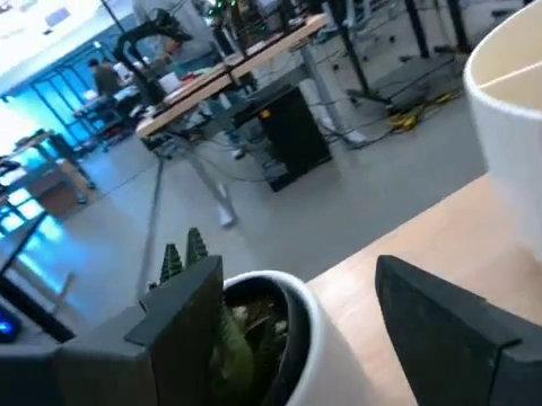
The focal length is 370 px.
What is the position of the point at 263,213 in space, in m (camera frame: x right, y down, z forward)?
(-0.048, 0.069, 2.347)

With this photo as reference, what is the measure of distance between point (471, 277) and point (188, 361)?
161 mm

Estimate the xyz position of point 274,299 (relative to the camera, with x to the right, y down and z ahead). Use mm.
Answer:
(1, 34, 128)

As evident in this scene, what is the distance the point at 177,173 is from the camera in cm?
392.8

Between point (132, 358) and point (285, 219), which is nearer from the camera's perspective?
point (132, 358)

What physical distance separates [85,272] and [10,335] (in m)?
0.714

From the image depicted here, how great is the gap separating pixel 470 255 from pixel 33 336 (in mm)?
2878

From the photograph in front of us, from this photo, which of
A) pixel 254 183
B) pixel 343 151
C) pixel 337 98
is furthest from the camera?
pixel 337 98

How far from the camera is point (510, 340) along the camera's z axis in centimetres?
6.0

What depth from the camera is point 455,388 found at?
69 mm

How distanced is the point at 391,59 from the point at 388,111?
892 millimetres

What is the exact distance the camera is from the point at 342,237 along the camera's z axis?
5.876ft

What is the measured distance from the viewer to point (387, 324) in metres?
0.098

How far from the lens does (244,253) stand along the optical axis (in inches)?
82.54

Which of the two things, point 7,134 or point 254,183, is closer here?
point 254,183

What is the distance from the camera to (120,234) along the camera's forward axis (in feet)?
10.888

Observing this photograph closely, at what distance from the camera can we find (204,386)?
8.8 centimetres
